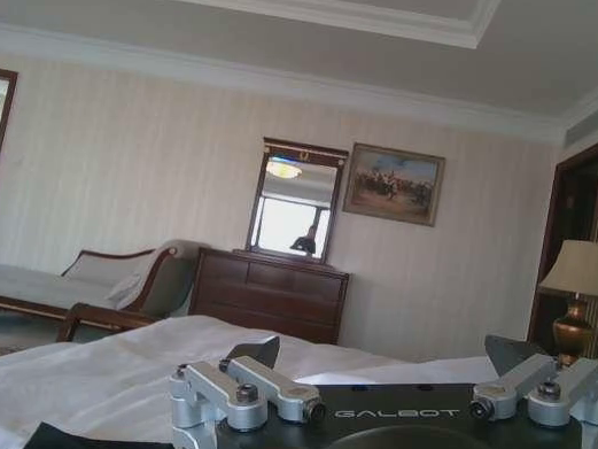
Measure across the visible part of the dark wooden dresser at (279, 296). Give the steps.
Physical size ≈ 108.8 cm
Endpoints: (195, 281), (342, 308)
Size in pixels = √((342 - 195)² + (308 - 281)²) = 149 px
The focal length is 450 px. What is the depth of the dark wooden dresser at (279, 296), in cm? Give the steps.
Distance from the camera = focal length · physical size / size in pixels = 450 · 108.8 / 149 = 328.6 cm
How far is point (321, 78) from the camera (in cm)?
374.3
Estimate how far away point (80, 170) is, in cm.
377.0
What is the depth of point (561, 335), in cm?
242.4
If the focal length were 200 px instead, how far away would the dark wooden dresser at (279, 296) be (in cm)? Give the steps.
Distance from the camera = focal length · physical size / size in pixels = 200 · 108.8 / 149 = 146.0 cm
